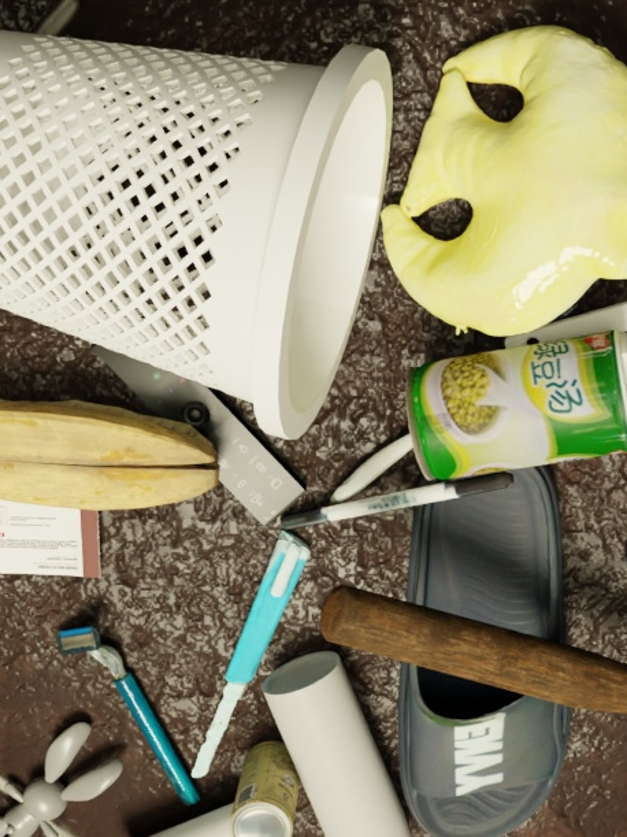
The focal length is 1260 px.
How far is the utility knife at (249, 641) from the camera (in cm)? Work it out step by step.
Opposite edges: (297, 537), (202, 777)
True size across the line of sight ≈ 16.3 cm
Size in the image = √((297 - 202)² + (777 - 537)²) = 258 px
Depth = focal length × true size / size in the image = 1260 × 16.3 / 258 = 79.6 cm
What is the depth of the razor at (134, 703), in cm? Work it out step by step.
Opposite edges: (63, 629), (200, 799)
True size across the line of sight ≈ 13.9 cm
Size in the image = √((200 - 63)² + (799 - 629)²) = 218 px
Depth = focal length × true size / size in the image = 1260 × 13.9 / 218 = 80.3 cm
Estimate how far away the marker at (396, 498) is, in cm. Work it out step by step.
Opposite edges: (280, 524), (513, 478)
True size across the line of sight ≈ 13.9 cm
Size in the image = √((513 - 280)² + (524 - 478)²) = 237 px
Depth = focal length × true size / size in the image = 1260 × 13.9 / 237 = 73.9 cm
